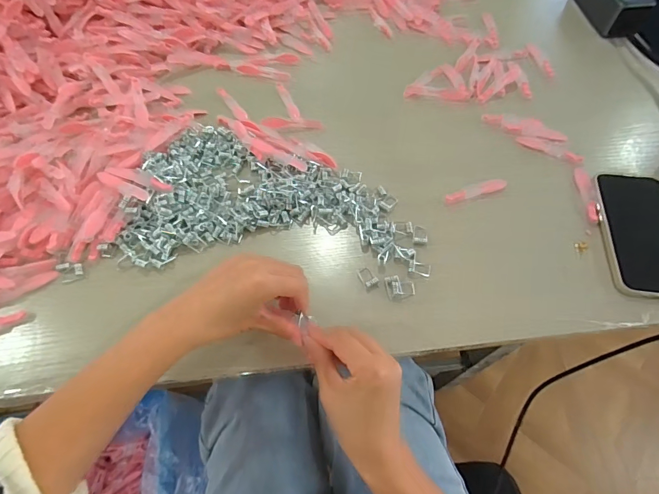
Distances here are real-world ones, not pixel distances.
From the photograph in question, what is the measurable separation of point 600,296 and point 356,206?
259 mm

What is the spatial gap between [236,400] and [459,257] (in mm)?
277

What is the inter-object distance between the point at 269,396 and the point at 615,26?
0.69 meters

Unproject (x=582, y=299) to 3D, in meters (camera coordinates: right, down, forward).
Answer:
(0.250, 0.052, 0.378)

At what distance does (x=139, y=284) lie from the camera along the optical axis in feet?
1.31

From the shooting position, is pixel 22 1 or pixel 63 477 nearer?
pixel 63 477

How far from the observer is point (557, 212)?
422mm

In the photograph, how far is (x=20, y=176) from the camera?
0.44 m

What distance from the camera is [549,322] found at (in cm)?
37.0

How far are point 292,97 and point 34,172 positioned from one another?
1.075 feet

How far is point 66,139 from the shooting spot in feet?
1.58

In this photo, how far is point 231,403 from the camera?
0.40 m

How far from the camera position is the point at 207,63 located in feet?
1.82

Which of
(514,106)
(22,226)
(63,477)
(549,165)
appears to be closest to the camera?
(63,477)

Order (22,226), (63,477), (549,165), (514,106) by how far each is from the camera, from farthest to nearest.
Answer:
(514,106) > (549,165) > (22,226) > (63,477)

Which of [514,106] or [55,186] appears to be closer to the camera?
[55,186]

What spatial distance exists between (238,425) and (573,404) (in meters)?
0.95

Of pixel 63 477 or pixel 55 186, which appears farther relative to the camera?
pixel 55 186

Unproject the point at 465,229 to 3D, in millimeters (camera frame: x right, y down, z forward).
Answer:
(150, -20, 421)

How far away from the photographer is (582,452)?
93.9 cm

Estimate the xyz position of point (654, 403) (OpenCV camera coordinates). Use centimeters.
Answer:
(84.0, 40.5, 98.8)

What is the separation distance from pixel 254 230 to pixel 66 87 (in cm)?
33.4

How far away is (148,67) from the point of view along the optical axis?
543 millimetres
